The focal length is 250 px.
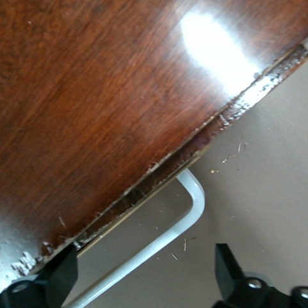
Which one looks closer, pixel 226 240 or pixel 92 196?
pixel 92 196

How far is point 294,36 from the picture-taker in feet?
0.288

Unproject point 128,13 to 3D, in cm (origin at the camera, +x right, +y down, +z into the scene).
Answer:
(-1.0, -5.7, 10.1)

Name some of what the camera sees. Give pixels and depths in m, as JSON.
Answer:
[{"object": "box", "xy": [81, 97], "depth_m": 0.108}]

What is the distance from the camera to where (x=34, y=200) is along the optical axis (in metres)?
0.119

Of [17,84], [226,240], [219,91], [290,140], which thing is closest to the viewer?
[219,91]

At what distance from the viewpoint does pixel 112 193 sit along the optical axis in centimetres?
10.9

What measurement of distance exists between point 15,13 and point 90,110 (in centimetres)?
5.6

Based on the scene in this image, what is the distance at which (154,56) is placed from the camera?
100mm

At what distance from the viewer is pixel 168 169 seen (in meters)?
0.109

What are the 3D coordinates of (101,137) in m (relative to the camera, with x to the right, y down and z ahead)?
(-0.022, -0.007, 0.108)

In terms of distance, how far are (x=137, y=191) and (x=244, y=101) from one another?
0.196 feet

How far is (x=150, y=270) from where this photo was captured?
33.6 cm

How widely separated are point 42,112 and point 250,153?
244 millimetres

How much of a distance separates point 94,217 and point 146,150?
39 millimetres

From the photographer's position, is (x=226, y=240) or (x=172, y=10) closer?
(x=172, y=10)

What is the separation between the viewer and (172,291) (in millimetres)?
331

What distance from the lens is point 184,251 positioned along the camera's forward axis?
32.2 centimetres
